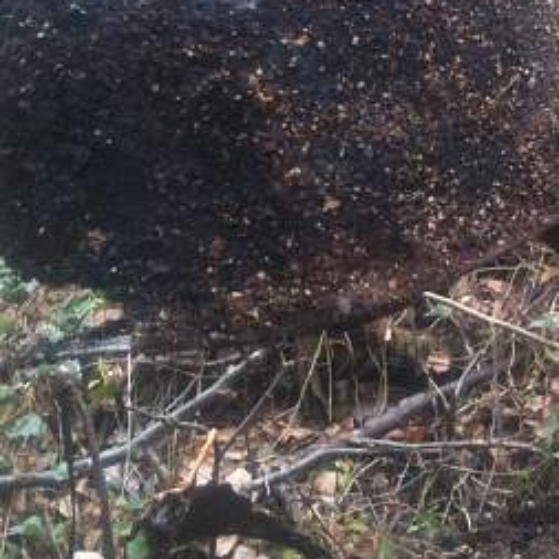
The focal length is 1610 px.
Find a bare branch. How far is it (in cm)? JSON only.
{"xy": [381, 429], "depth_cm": 161.3}
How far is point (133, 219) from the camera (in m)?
0.917
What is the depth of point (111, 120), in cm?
90.9
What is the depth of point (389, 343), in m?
1.750
